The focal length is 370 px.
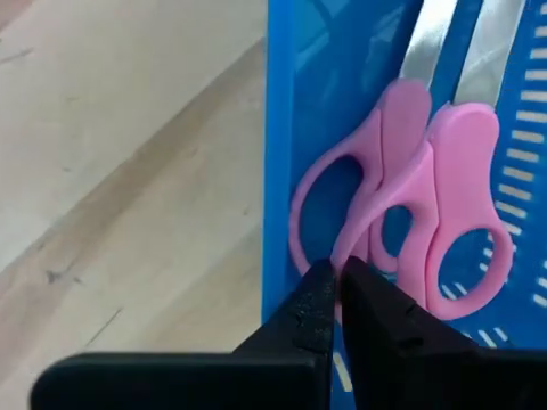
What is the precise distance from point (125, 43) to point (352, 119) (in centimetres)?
7.5

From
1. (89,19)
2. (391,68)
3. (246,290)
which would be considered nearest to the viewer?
(89,19)

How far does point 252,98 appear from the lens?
0.12 metres

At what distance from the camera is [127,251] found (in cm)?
13.1

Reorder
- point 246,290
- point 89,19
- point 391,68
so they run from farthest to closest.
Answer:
point 246,290, point 391,68, point 89,19

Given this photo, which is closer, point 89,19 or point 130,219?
point 89,19

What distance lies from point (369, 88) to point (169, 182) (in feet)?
0.25

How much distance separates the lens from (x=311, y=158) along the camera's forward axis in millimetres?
130

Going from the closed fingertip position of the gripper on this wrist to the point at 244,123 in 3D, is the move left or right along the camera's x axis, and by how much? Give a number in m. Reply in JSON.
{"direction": "left", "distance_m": 0.027}

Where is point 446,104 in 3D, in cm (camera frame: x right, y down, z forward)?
(6.5, -3.8, 13.4)

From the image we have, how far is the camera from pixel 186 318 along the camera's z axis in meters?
0.14

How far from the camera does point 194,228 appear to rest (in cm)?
13.3

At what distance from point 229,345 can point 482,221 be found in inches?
4.26

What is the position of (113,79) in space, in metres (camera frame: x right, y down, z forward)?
(-0.047, -0.037, 0.112)

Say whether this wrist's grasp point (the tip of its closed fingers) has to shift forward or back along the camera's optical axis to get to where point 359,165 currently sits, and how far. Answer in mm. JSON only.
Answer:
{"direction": "forward", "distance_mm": 26}

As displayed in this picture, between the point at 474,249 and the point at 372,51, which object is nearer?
the point at 372,51

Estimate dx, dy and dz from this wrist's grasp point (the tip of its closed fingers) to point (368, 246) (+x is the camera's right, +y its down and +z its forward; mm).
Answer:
(12, -7, 5)

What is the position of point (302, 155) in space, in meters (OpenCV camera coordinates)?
(0.010, -0.017, 0.129)

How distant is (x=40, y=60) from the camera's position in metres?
0.11

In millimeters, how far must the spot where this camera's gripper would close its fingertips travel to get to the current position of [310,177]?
35

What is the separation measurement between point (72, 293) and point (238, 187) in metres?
0.07

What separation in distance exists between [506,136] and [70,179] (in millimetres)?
160

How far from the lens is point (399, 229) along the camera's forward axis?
140mm

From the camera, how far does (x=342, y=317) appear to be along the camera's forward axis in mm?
89

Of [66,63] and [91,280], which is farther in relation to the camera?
[91,280]

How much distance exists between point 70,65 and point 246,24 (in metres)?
0.05

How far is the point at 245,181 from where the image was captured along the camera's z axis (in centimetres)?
13.1
